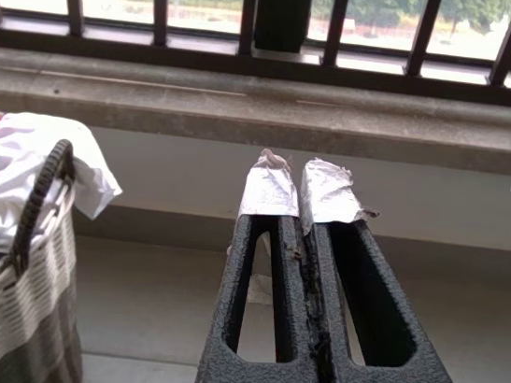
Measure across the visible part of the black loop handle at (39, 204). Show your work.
Physical size: about 13.1 cm
Edge pixels: (10, 262), (71, 144)
Size in the image = sqrt((71 - 10)^2 + (262 - 144)^2) = 133 px
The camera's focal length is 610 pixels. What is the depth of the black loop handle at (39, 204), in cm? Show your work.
Depth = focal length * physical size / size in the image = 610 * 13.1 / 133 = 60.1 cm
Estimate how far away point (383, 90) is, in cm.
93.9
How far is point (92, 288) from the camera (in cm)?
97.7
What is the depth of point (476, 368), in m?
0.928
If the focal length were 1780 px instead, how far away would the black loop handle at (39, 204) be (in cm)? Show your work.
Depth = focal length * physical size / size in the image = 1780 * 13.1 / 133 = 175.3 cm
